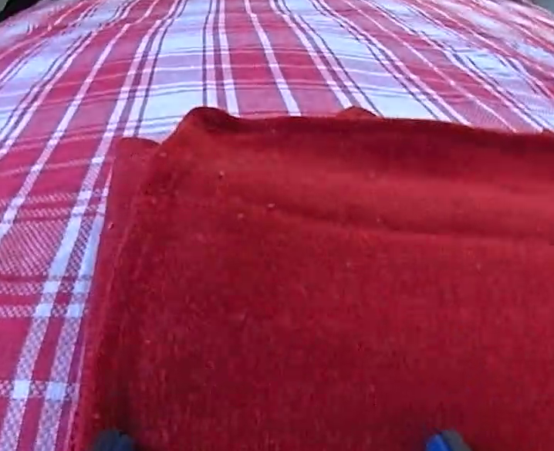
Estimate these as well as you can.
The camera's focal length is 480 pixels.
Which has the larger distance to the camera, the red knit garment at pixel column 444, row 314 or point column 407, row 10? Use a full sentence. As for the red knit garment at pixel column 444, row 314 and point column 407, row 10, the farther away is point column 407, row 10.
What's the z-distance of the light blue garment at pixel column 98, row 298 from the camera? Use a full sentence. I don't see any light blue garment in this image.
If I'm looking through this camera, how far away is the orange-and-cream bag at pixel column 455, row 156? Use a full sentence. I don't see the orange-and-cream bag anywhere in the frame.
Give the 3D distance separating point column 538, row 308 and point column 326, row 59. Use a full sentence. The straight-line distance between point column 538, row 308 and point column 326, row 59 is 37 centimeters.
